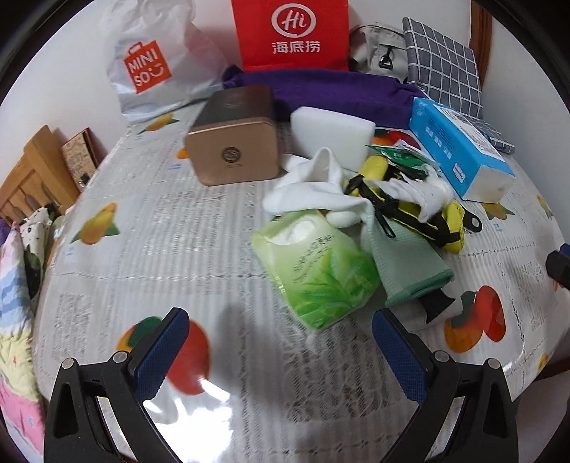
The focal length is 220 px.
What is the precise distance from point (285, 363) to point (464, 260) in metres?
0.17

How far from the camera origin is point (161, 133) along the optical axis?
11.57 inches

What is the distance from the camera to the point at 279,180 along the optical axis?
0.20 meters

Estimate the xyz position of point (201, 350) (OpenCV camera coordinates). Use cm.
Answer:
(-5.2, 6.7, 12.5)

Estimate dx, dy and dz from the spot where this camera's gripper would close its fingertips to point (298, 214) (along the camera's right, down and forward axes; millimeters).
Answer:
(11, -56, 8)

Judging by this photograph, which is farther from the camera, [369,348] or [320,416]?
[369,348]

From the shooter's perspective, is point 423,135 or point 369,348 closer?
point 369,348

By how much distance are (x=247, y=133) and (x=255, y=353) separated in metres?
0.16

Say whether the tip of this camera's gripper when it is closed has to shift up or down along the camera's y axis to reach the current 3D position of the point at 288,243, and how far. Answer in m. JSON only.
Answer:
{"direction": "up", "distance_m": 0.037}

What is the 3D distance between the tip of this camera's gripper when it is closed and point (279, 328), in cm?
1.6

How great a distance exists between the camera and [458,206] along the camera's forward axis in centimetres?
13.3

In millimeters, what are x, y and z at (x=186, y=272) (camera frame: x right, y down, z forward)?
(-72, 19, 155)

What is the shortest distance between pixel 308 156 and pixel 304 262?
0.14 meters

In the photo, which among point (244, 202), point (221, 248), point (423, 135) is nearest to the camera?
point (221, 248)

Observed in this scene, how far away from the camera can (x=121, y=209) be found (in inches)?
7.97

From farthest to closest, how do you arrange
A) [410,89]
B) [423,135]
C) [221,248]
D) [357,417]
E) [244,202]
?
[410,89] → [423,135] → [244,202] → [221,248] → [357,417]

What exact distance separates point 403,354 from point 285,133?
26.4 cm

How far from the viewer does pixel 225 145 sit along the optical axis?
0.17m

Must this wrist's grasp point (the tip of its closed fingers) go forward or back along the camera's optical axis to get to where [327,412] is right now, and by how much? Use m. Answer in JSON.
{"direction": "back", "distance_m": 0.030}

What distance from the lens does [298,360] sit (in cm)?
12.0

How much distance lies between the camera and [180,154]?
0.25m

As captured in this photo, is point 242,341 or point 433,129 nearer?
point 242,341

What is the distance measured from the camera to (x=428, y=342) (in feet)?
0.38

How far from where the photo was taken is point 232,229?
6.83 inches

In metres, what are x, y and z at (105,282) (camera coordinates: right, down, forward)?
(-0.163, 0.032, 0.153)

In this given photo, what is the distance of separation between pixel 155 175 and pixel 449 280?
0.32 meters

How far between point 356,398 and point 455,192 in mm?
237
